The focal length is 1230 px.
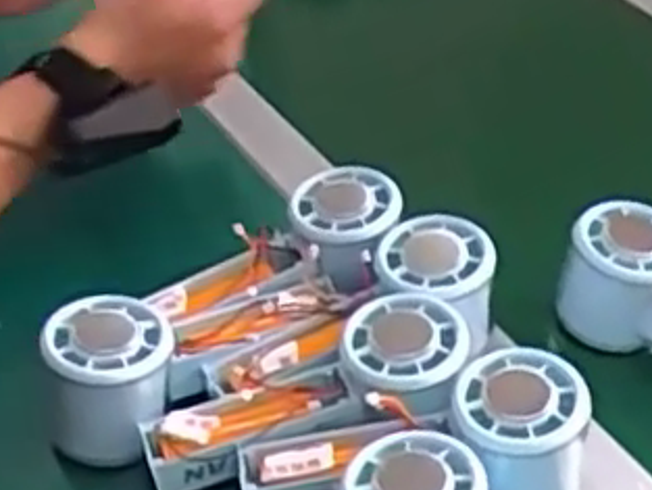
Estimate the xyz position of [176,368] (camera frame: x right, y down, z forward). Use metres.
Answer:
(-0.069, 0.057, 0.573)

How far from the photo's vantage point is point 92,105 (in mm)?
657

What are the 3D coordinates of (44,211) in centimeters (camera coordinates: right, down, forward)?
(-14.6, -1.7, 64.3)

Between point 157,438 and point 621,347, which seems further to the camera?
point 621,347

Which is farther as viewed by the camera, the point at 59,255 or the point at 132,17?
the point at 132,17

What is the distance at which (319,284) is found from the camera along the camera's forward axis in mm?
623

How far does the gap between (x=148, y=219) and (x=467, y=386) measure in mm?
215

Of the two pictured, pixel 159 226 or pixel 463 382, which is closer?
pixel 463 382

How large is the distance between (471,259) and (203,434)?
0.153 m

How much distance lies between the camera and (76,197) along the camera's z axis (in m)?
0.648

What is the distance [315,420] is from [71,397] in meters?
0.110

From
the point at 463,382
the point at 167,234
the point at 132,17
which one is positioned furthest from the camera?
the point at 132,17

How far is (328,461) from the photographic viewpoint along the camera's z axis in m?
0.541

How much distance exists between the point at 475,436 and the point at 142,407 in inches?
5.99

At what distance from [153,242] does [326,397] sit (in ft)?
0.501

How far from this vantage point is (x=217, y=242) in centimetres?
66.4

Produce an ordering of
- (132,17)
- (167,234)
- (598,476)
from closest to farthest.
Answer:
1. (598,476)
2. (167,234)
3. (132,17)

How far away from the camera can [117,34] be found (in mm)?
748

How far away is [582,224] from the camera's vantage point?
629 mm

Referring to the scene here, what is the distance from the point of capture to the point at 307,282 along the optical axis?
2.046 ft

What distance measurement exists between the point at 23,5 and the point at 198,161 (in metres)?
0.175

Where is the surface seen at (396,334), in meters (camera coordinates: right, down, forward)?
(0.033, 0.041, 0.566)

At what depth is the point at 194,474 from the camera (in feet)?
1.799
